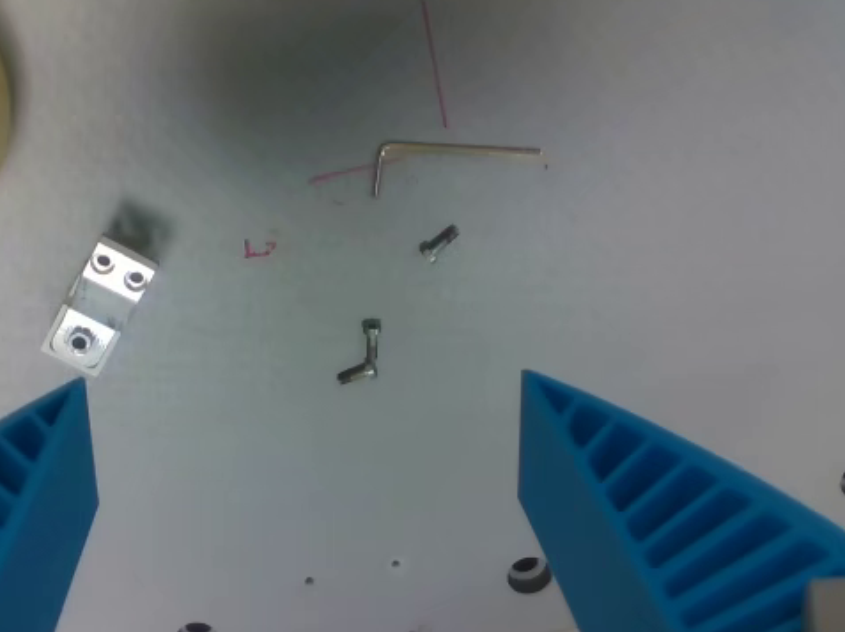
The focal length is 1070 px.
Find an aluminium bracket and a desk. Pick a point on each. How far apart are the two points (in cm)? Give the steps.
Aluminium bracket: at (101, 305), depth ≈ 36.1 cm
Desk: at (645, 30), depth ≈ 35.5 cm
Gap across the image ≈ 20.2 cm
Depth gap = 36.1 - 35.5 = 0.6 cm
Distance = √(gap across the image² + depth gap²) = √(20.2² + 0.6²) = 20.2 cm
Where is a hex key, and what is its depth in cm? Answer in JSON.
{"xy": [445, 147], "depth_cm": 36.9}
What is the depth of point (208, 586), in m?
0.44
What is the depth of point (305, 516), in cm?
42.8
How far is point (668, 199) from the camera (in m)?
0.38
